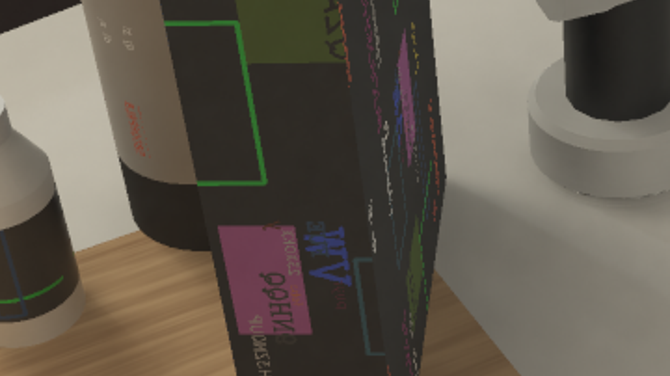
Camera distance of the spot at pixel (x=341, y=306) in centimeters? Leave out the unit.
Answer:
67.6
I need to know which is nearer the camera, the bottle seen at (x=2, y=226) or the box seen at (x=306, y=114).
Answer:
box
Which is closer: the spot at pixel (x=654, y=131), the spot at pixel (x=455, y=19)?
Answer:
spot at pixel (x=654, y=131)
Can you tell how far the spot at pixel (x=80, y=170) is from the camera in centimeters? Leave out the unit.
Answer:
94.0
If I'm looking through this camera, how far away is the spot at pixel (x=207, y=319) in centimeters? Leave out the unit.
Answer:
83.5
For this image, determine the depth of the spot at pixel (x=406, y=15). Measure in centimeters. Leave out the unit.
Answer:
76.1
Depth reading at the spot at pixel (x=559, y=15) in centimeters? Leave out the unit.
Answer:
82.1
what is distance between the spot at pixel (x=341, y=306) and the box seen at (x=306, y=114)
Measure in centimeters. Leave out the unit.
Answer:
8.6
